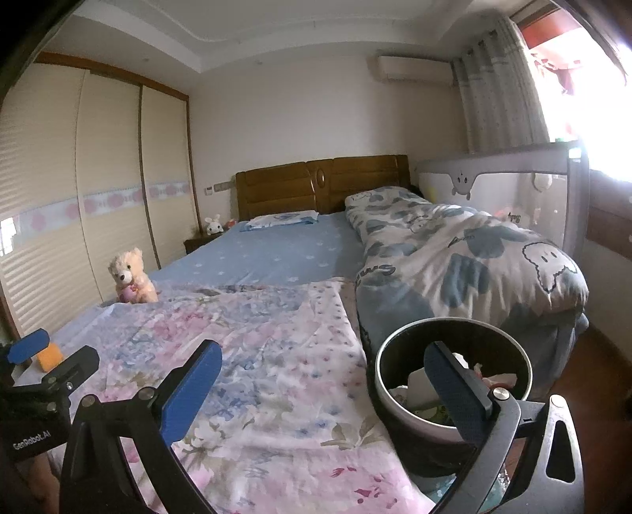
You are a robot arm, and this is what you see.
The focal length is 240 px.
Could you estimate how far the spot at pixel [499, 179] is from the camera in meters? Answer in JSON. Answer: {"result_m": 0.86}
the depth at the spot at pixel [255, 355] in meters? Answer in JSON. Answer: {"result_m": 0.33}
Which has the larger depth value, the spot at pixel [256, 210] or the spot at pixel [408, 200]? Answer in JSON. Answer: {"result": "spot at pixel [256, 210]"}
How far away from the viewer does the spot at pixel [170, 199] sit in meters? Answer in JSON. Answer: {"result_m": 2.05}
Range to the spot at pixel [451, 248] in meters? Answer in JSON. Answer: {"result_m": 0.53}
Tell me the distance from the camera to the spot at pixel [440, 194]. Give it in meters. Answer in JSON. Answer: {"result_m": 1.61}
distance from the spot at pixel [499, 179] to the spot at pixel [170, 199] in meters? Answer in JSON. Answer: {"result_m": 2.68}
